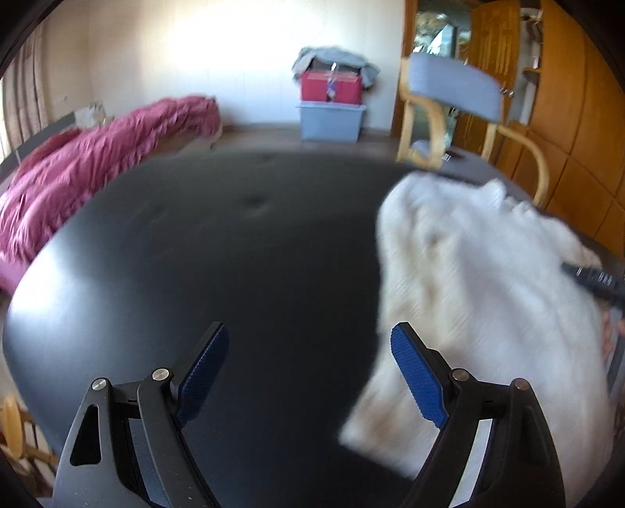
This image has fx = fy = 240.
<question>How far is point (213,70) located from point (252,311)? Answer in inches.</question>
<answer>102.7</answer>
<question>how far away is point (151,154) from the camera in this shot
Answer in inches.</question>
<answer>33.1</answer>
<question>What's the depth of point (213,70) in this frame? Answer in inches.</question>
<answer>66.4</answer>
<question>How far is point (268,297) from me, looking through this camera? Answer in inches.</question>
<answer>7.3</answer>
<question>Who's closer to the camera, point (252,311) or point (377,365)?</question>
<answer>point (377,365)</answer>
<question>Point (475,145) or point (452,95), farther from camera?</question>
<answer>point (475,145)</answer>
